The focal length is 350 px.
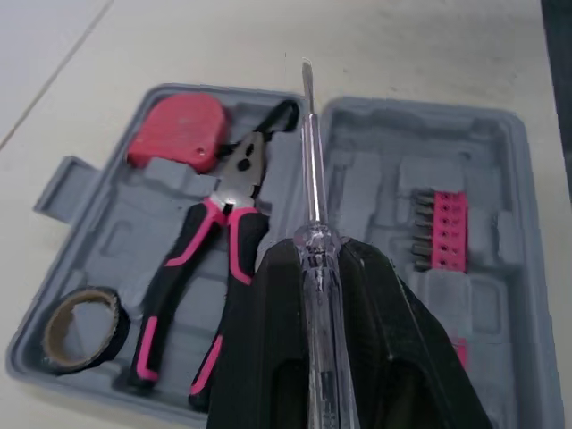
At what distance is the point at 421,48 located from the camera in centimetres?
27.6

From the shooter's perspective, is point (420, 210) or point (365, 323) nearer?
point (365, 323)

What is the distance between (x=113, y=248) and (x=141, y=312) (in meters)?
0.049

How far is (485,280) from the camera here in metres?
0.178

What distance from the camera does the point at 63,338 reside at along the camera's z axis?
0.588ft

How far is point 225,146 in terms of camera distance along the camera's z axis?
0.226 metres

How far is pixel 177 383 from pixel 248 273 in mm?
62

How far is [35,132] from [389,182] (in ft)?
0.898

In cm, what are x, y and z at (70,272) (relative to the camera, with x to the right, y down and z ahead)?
(-12.0, 3.0, 19.3)

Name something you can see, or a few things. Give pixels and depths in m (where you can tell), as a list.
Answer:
- tape measure (180, 130): 0.226 m
- open tool case (375, 180): 0.197 m
- pliers (235, 246): 0.184 m
- clear-handled screwdriver (310, 161)

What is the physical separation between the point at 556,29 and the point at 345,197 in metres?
0.237

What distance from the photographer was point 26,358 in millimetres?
171

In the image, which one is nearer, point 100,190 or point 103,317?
point 103,317

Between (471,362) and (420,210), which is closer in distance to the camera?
(471,362)

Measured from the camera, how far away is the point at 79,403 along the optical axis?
0.176 meters

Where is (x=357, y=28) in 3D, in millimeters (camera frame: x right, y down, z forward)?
(59, -160, 297)

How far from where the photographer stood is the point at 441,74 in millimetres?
260

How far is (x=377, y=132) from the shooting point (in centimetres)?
22.1
